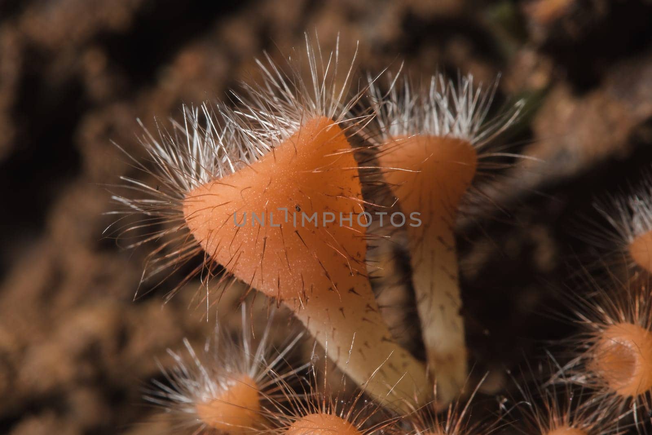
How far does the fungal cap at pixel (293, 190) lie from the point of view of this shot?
approx. 2 in
